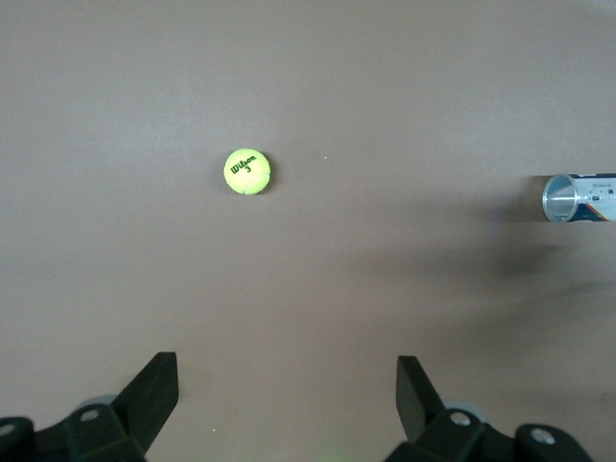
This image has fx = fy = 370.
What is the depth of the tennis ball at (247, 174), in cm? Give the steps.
True span ≈ 6.6 cm
Edges: (247, 148), (247, 193)
Span in the image = 193 - 148 = 45 px
Distance from the camera = focal length × true span / span in the image = 370 × 6.6 / 45 = 54.3 cm
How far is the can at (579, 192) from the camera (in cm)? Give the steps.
True span ≈ 6.9 cm
Edges: (579, 174), (579, 220)
Span in the image = 220 - 174 = 46 px
Distance from the camera = focal length × true span / span in the image = 370 × 6.9 / 46 = 55.5 cm
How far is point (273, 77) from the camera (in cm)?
57.6
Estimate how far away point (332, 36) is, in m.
0.565
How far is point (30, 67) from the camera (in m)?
0.571
